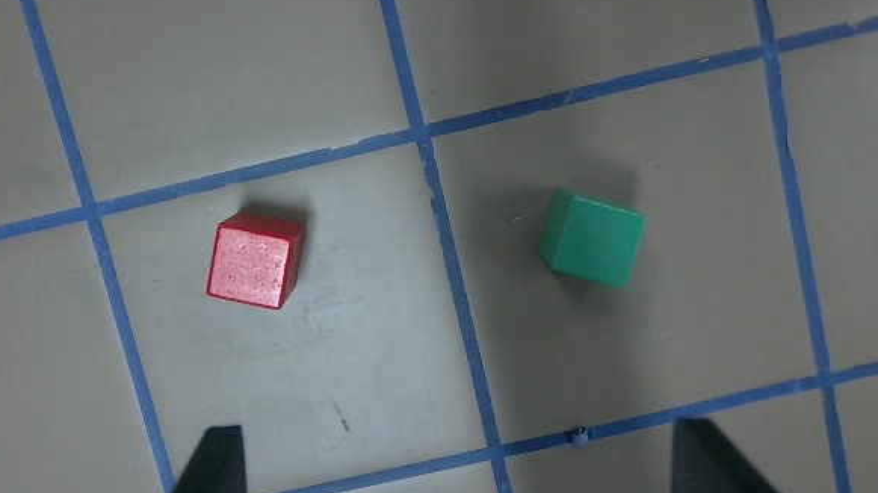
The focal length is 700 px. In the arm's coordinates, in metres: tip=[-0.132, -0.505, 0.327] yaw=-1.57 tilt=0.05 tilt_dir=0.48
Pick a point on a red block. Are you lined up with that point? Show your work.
Red block: at (256, 262)
Where the gripper would land: (430, 234)
Offset right in the picture: about -0.112 m
Offset up in the picture: about -0.010 m
Picture right, in the arm's axes = (cos(yaw), sin(yaw)) = (cos(-1.57), sin(-1.57)) = (0.001, -1.000)
Picture up, in the arm's axes = (-sin(yaw), cos(yaw)) = (1.000, 0.001)
Move = offset right * picture right + offset up * picture up = -0.112 * (0.001, -1.000) + (-0.010) * (1.000, 0.001) = (-0.010, 0.112) m
New position = tip + move = (-0.132, -0.505) + (-0.010, 0.112) = (-0.142, -0.393) m
Length of the move = sqrt((-0.010)^2 + 0.112^2) = 0.112 m
Lined up (within 0.02 m)? 0.112 >= 0.02, so no
